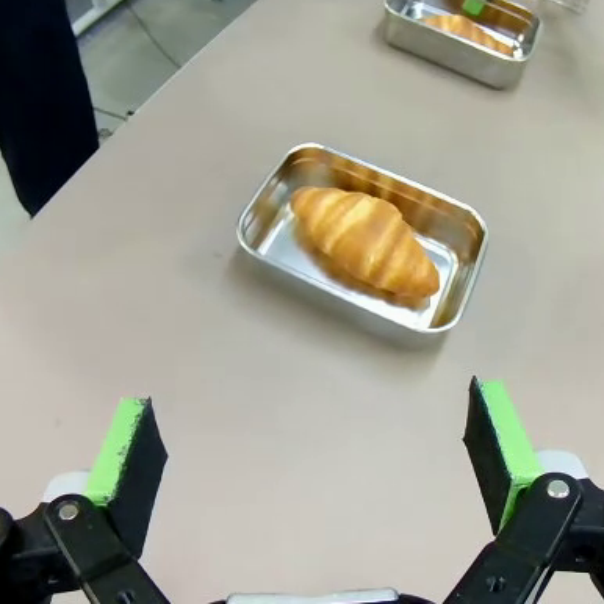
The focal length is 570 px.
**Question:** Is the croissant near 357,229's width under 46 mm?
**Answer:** no

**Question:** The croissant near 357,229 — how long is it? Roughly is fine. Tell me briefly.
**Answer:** I'd put the croissant near 357,229 at 140 mm.

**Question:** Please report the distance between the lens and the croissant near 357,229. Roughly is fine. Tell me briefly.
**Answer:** Approximately 458 mm.

